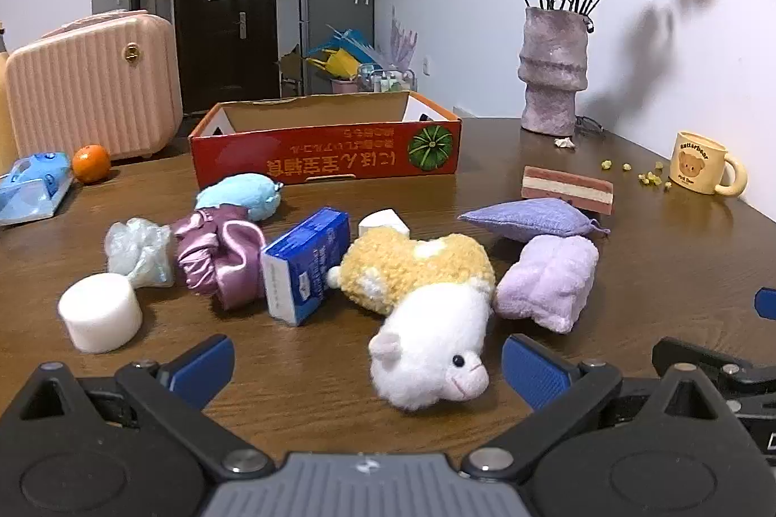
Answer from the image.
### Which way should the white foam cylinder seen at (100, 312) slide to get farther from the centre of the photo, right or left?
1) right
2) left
2

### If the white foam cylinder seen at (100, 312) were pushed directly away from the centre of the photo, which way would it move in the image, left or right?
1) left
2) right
1

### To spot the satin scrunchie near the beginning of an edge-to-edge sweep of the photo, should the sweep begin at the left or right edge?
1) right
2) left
2

